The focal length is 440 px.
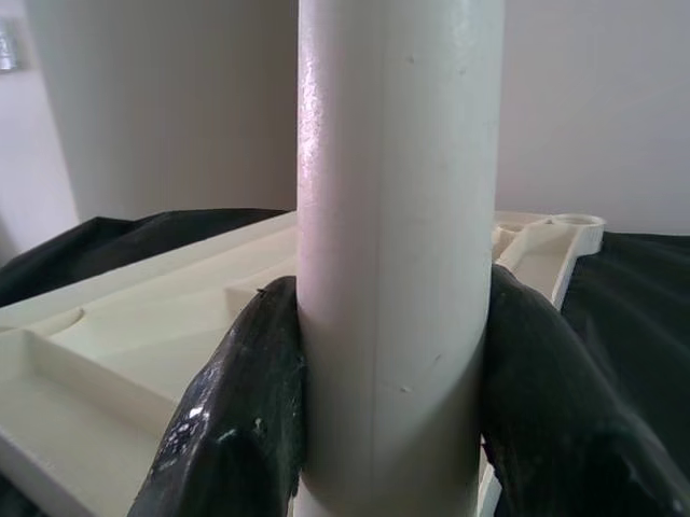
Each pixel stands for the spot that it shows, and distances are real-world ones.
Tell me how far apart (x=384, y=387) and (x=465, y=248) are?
25 millimetres

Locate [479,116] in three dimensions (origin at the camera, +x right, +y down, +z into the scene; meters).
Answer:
(0.021, -0.021, 0.066)

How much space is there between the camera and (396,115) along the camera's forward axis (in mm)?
63

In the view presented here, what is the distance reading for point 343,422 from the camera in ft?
0.230

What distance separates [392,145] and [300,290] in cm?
2.9

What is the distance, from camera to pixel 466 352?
6.9 centimetres

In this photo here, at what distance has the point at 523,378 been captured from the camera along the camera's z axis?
0.203 feet

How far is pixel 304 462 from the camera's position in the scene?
7.4cm

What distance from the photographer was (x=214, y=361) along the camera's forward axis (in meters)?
0.065

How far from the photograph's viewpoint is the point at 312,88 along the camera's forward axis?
0.227ft

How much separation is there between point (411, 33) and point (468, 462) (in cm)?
6.7

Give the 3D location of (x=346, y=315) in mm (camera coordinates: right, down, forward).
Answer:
(1, 10, 68)

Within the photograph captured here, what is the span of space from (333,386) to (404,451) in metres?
0.015

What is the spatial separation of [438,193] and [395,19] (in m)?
0.025

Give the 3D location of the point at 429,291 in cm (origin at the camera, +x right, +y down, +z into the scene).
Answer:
(1.3, 0.6, 6.5)

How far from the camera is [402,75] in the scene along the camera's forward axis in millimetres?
62

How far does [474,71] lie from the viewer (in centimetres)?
6.5

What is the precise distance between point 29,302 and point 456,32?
27.8 cm
